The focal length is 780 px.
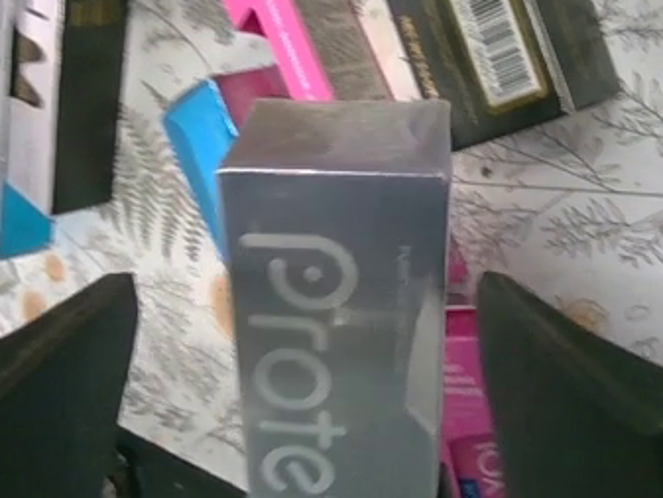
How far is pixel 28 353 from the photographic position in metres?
0.10

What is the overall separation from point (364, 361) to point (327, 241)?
2.9 cm

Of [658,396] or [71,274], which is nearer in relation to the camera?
[658,396]

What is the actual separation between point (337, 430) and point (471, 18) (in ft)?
0.43

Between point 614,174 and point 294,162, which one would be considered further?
point 614,174

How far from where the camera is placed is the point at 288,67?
0.28m

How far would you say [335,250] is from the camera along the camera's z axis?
0.14 m

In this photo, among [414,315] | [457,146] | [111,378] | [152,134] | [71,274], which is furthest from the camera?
[71,274]

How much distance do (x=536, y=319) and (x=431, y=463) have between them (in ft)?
0.21

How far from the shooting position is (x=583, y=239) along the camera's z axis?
275 mm

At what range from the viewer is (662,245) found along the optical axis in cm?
25.8

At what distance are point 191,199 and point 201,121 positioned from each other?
10.0 centimetres

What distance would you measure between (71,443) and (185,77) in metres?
0.29

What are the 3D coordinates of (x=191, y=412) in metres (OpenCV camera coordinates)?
(-0.082, 0.095, 0.459)

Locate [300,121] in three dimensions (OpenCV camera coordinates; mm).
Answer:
(-6, -26, 157)

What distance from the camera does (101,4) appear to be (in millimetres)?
372

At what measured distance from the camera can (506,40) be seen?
0.744 feet

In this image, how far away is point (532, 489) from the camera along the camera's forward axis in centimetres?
11.4

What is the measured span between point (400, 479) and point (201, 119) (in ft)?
0.60

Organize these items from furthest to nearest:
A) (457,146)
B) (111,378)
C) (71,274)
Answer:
(71,274)
(457,146)
(111,378)

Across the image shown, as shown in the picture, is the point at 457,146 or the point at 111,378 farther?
the point at 457,146

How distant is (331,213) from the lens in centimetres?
14.0

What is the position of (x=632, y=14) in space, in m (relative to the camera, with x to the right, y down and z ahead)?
(0.095, -0.074, 0.241)
